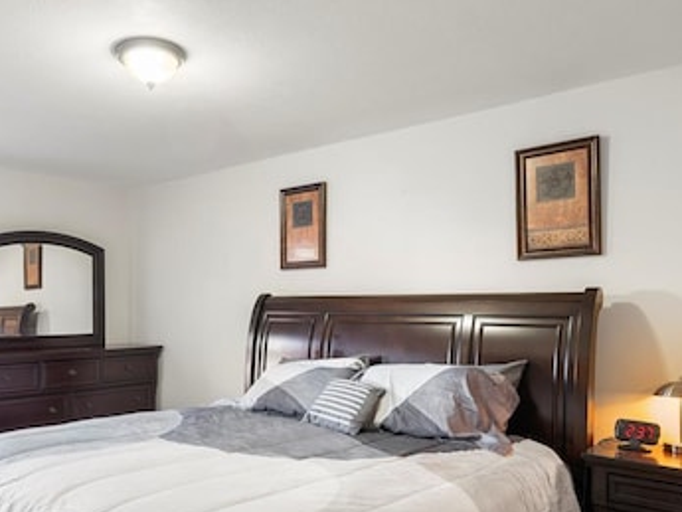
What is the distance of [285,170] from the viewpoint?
421cm

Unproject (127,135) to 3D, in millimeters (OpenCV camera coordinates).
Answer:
(-1330, -744, 3642)

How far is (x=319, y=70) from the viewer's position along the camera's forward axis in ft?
9.19

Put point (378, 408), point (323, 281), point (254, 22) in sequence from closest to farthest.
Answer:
point (254, 22), point (378, 408), point (323, 281)

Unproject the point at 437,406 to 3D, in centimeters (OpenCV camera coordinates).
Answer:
(40, 65, 260)

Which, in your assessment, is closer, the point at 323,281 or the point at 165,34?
the point at 165,34

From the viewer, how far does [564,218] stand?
3.13 meters

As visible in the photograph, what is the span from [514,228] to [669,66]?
921mm

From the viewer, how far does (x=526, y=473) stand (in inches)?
90.7

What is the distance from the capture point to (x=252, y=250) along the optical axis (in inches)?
171

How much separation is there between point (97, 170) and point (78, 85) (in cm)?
187

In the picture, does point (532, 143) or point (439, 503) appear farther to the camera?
point (532, 143)

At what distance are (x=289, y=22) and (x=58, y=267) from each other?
3.21 m

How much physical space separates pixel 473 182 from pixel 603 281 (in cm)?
84

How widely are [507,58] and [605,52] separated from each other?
0.39 m

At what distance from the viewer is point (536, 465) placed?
240 cm

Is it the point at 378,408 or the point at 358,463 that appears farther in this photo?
the point at 378,408

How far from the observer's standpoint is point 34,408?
389 cm

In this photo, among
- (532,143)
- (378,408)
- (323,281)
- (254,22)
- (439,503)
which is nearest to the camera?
(439,503)

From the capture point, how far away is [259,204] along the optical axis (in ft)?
14.2

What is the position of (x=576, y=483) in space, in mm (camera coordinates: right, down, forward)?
(1011, 1003, 2729)

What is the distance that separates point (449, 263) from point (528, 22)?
4.48ft

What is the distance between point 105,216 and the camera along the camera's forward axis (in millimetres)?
5042
